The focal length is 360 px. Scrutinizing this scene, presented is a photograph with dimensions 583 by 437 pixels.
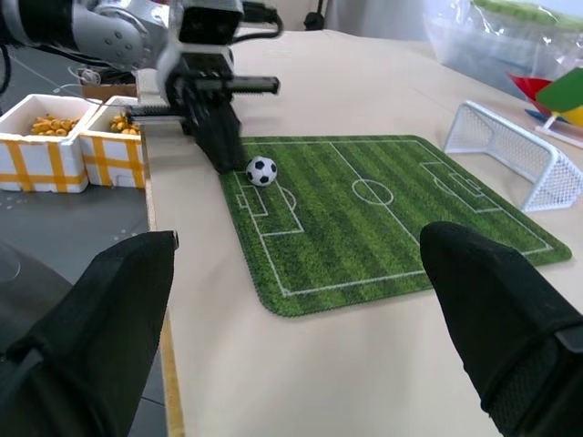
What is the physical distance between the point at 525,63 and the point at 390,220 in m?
0.532

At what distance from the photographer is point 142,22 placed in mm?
304

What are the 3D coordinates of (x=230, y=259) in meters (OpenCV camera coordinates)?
(-0.032, 0.023, 0.204)

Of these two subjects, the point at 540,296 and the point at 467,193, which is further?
the point at 467,193

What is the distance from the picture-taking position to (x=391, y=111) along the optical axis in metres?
0.443

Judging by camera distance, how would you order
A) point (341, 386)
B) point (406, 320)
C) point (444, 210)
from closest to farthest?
point (341, 386) → point (406, 320) → point (444, 210)

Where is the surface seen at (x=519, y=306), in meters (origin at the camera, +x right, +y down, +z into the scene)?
(0.041, 0.016, 0.062)

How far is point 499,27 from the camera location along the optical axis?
62.2 centimetres

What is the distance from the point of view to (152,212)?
8.93 inches

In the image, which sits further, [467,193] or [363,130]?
[363,130]

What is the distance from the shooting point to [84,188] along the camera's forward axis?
4.827ft

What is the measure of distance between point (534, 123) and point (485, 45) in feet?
0.786

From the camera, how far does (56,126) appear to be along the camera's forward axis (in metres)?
1.489

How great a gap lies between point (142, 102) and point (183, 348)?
0.926 ft

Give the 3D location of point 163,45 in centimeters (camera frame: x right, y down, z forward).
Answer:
(-11.1, -15.5, 31.8)

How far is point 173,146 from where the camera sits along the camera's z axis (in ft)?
0.978

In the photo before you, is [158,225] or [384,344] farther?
[158,225]

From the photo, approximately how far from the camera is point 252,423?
13.5 centimetres

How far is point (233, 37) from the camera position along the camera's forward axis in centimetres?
27.2

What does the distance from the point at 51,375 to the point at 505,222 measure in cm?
29.9

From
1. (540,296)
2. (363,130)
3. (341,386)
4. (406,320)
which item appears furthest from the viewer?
(363,130)

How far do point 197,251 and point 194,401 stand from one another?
86mm
